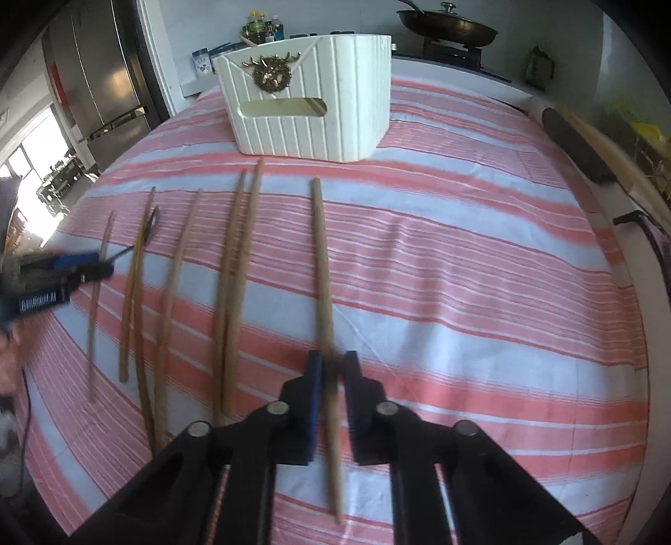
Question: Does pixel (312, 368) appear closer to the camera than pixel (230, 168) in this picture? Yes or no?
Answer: Yes

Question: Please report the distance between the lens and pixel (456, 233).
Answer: Estimated at 167 mm.

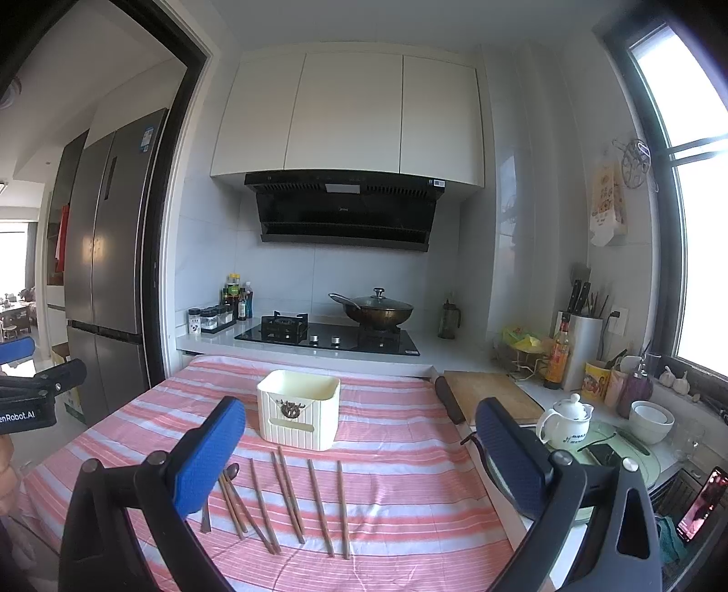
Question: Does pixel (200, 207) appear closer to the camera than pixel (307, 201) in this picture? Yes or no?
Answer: Yes

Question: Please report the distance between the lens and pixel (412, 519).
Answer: Estimated at 352 mm.

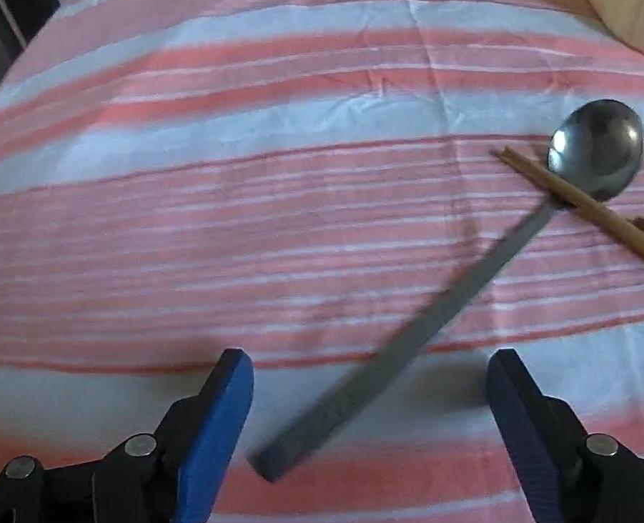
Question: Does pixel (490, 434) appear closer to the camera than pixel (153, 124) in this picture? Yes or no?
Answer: Yes

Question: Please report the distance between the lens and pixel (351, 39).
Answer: Estimated at 197 mm.

